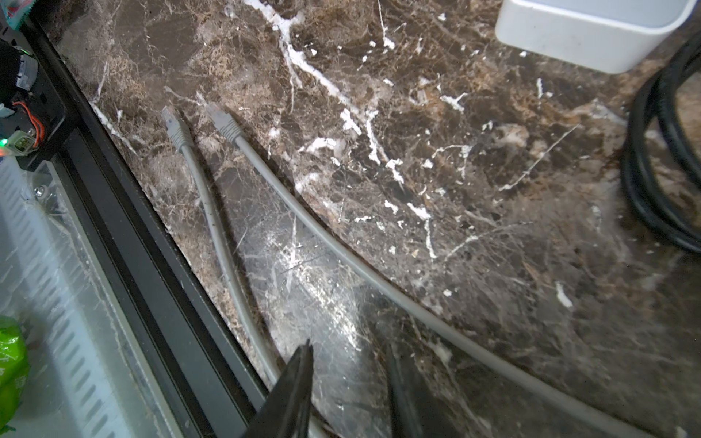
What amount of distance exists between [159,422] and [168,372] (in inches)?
1.03

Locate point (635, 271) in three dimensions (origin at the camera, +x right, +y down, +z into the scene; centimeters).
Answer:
(12.3, 2.2, 10.6)

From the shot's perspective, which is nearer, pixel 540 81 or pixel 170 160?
pixel 540 81

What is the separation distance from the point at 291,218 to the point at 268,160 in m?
0.043

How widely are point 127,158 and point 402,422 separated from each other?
10.41 inches

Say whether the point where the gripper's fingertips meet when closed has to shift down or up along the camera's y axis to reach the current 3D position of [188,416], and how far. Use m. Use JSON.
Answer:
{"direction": "down", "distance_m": 0.064}

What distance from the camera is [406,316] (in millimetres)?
128

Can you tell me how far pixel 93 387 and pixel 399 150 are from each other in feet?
0.842

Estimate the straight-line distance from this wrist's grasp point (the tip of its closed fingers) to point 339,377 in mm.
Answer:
48

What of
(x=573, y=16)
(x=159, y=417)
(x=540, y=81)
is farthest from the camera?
(x=159, y=417)

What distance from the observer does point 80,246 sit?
19.7 centimetres

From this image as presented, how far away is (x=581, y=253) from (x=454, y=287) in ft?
0.188

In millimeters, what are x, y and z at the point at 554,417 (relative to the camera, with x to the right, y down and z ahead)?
(87, 81, 105)

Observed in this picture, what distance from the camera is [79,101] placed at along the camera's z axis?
0.772ft

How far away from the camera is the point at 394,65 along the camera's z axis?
6.02 inches

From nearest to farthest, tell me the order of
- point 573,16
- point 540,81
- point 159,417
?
point 573,16
point 540,81
point 159,417

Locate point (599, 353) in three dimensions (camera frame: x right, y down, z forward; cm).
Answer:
(10.6, 5.5, 10.4)

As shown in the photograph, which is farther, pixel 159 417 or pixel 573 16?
pixel 159 417

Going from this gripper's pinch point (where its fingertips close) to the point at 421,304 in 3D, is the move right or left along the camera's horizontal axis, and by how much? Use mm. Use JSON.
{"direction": "right", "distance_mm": 38}

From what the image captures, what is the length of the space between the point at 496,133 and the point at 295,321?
0.484ft

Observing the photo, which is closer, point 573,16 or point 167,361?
point 573,16

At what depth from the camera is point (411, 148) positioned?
0.463 ft

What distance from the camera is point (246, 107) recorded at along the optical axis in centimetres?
18.0

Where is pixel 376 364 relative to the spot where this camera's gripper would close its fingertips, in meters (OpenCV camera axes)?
(0.014, 0.022, 0.033)

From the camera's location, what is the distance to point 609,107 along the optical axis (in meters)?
0.118

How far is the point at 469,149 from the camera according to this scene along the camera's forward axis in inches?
5.21

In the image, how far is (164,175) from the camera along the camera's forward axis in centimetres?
19.2
